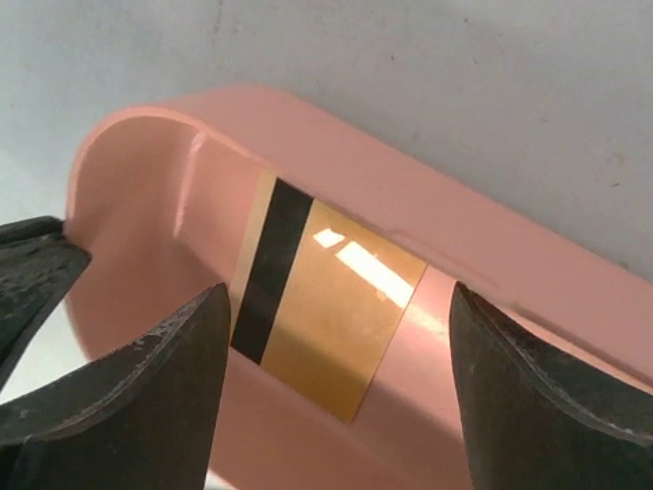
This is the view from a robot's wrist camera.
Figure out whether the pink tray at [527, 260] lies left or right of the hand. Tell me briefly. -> Right.
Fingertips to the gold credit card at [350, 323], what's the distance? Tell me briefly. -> Estimated at 2.8cm.
